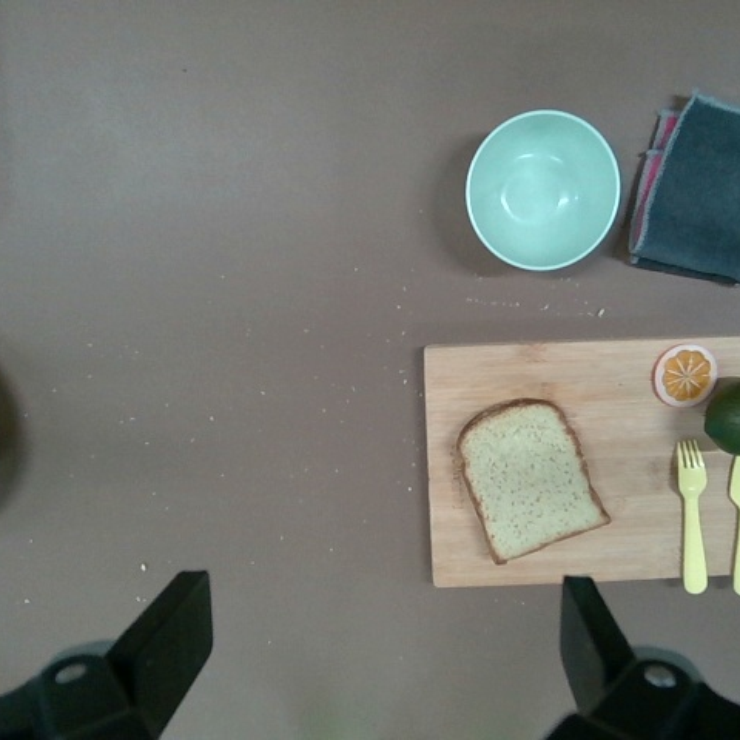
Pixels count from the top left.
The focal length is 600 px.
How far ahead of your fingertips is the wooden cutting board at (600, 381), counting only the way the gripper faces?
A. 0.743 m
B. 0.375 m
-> B. 0.375 m
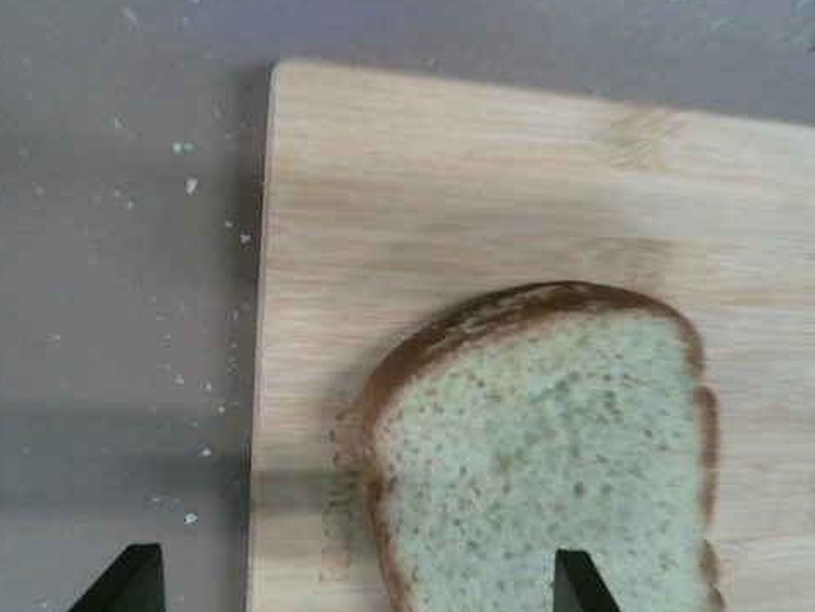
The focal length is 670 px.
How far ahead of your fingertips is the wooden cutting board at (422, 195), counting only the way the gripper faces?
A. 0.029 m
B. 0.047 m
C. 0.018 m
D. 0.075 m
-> C. 0.018 m
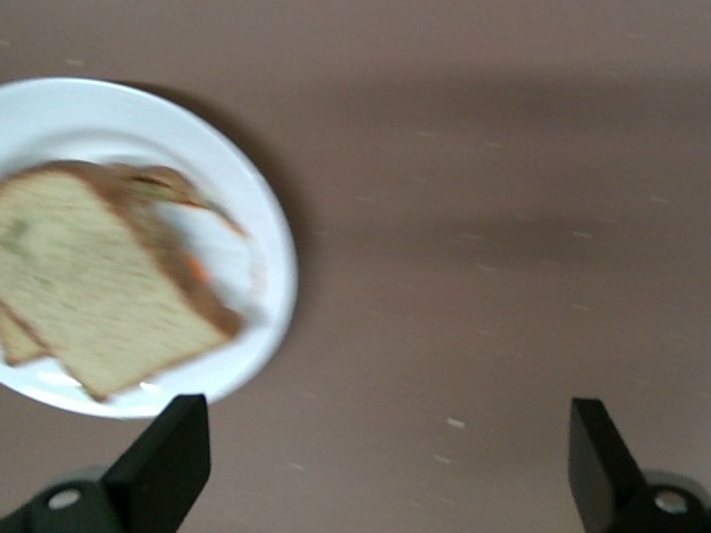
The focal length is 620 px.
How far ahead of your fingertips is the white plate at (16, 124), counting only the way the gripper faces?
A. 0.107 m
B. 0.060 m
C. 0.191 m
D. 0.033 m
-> C. 0.191 m
